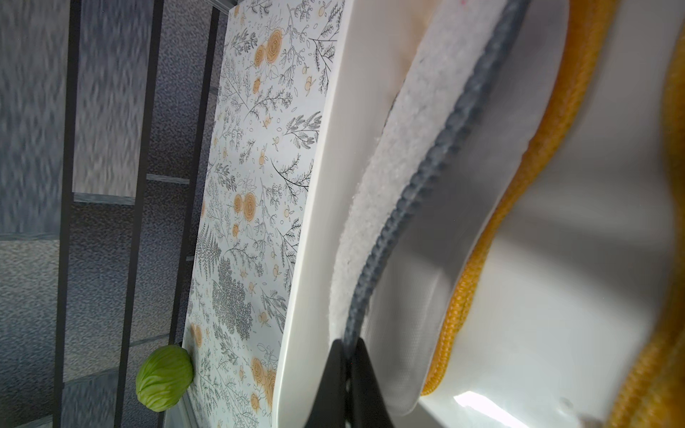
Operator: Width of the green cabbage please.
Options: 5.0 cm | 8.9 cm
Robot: 8.9 cm
